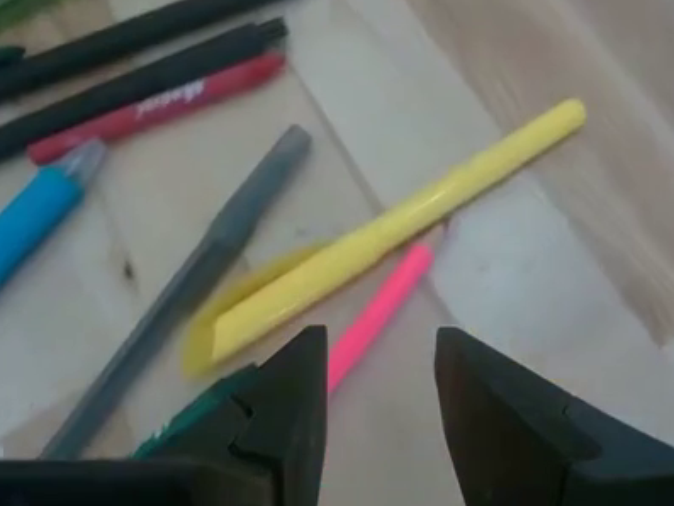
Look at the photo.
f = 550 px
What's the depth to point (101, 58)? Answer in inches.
approximately 7.2 inches
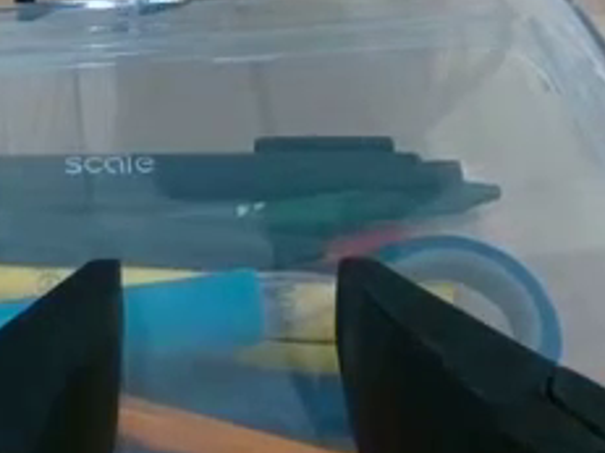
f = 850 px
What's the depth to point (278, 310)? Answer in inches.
approximately 6.4 inches
